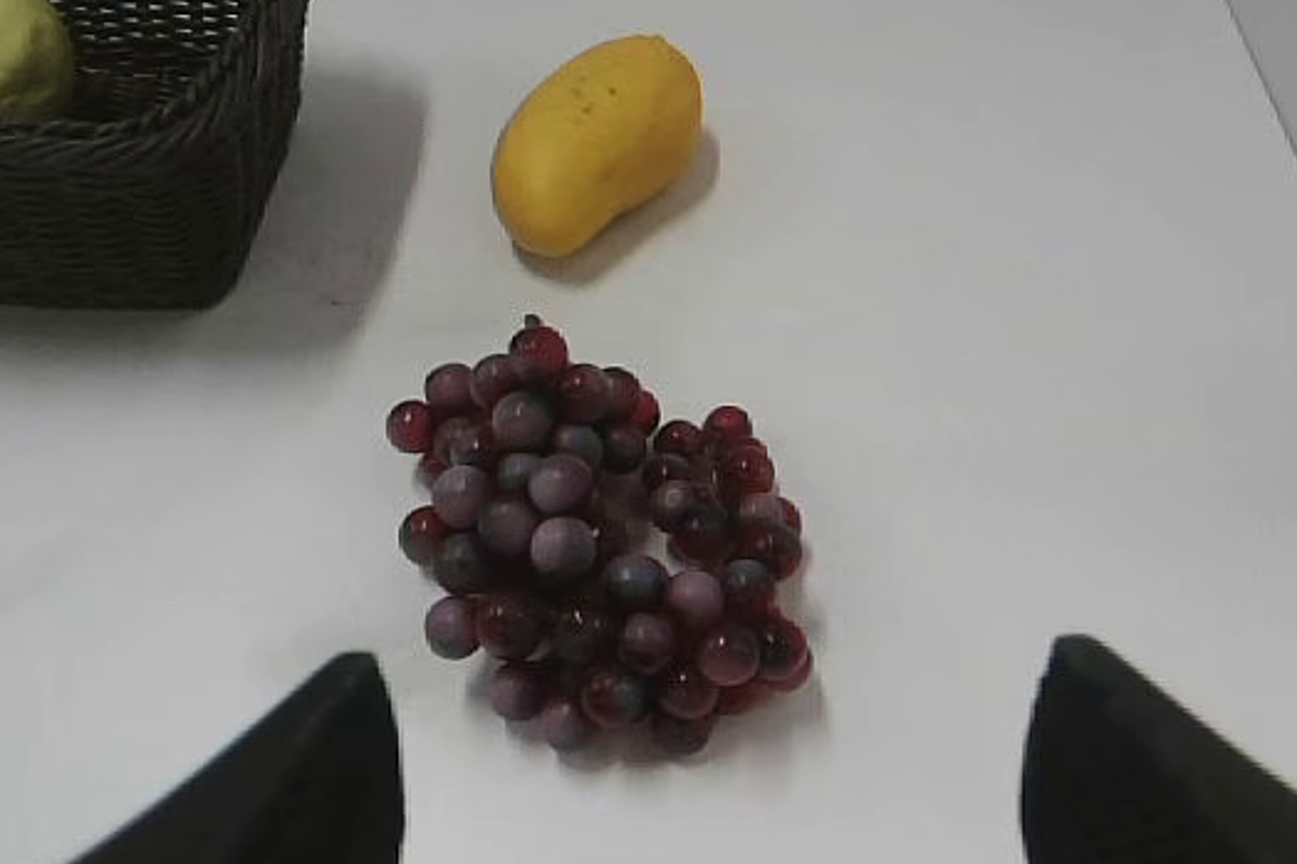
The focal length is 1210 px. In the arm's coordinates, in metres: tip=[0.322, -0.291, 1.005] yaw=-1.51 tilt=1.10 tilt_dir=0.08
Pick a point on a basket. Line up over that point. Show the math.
Basket: pixel (122, 191)
Where the gripper would land: below the image
Offset right in the image ~ -0.207 m
Offset up in the image ~ 0.293 m
Image right, in the arm's axes = (cos(yaw), sin(yaw)) = (cos(-1.51), sin(-1.51)) = (0.061, -0.998)
Image up, in the arm's axes = (-sin(yaw), cos(yaw)) = (0.998, 0.061)
Move = offset right * image right + offset up * image up = -0.207 * (0.061, -0.998) + 0.293 * (0.998, 0.061) = (0.280, 0.224) m
New position = tip + move = (0.322, -0.291) + (0.280, 0.224) = (0.602, -0.067) m
Length of the move = sqrt(0.280**2 + 0.224**2) = 0.359 m
Lined up before moving (within 0.02 m)? 0.359 >= 0.02, so no
